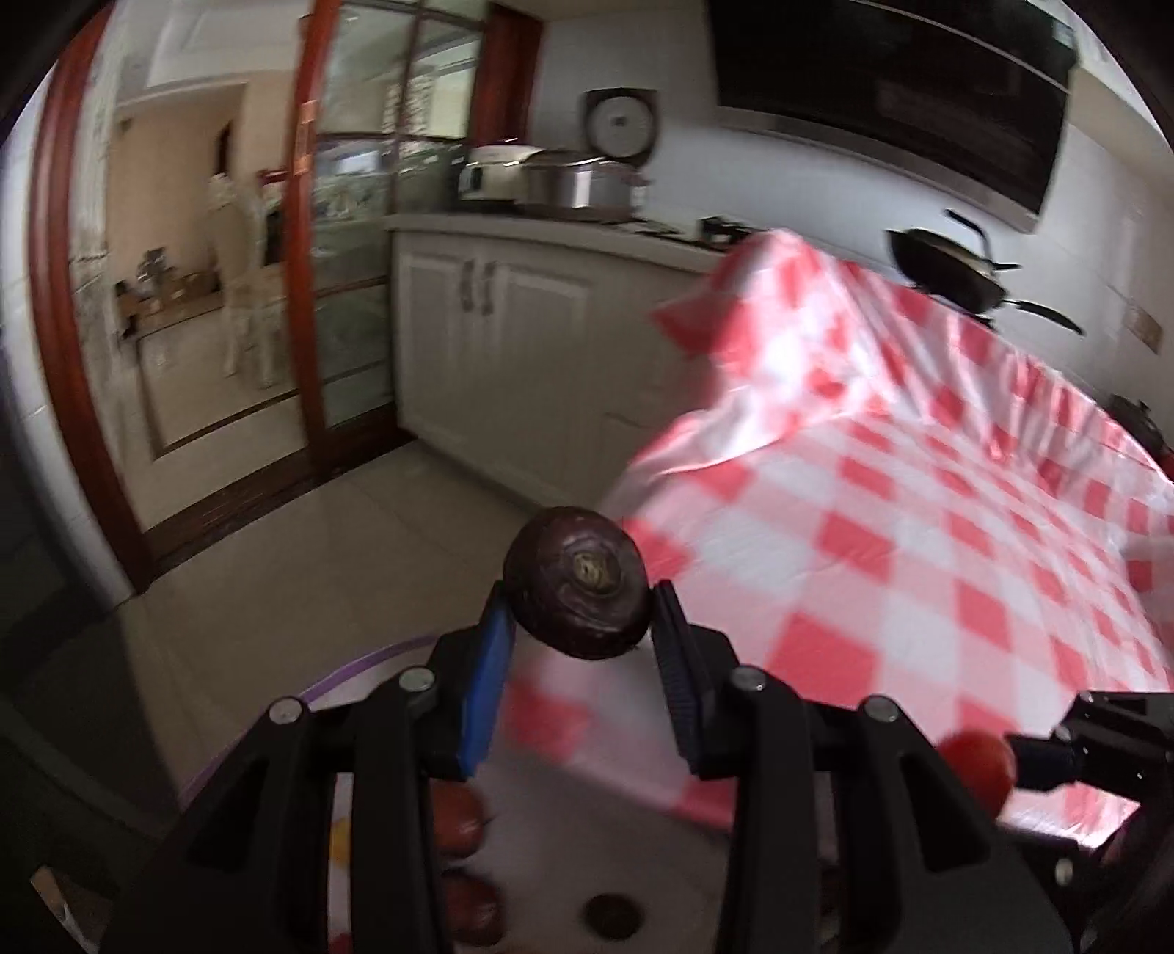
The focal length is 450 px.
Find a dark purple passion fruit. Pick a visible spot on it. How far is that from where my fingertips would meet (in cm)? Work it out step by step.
Where the fingertips would meet: at (585, 602), depth ≈ 13.1 cm
Dark purple passion fruit: at (578, 584), depth ≈ 10.7 cm
Forward = object depth - fingertip depth = 10.7 - 13.1 = -2.4 cm
Right of the fingertips ≈ -0.2 cm
Down from the fingertips ≈ -1.1 cm
Total distance = √(forward² + right² + down²) = √((-2.4)² + (-0.2)² + (-1.1)²) = 2.6 cm
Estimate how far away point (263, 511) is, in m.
1.170
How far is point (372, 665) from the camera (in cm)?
26.5
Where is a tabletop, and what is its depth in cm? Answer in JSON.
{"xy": [918, 529], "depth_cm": 27.7}
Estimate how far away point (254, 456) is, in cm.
136.4
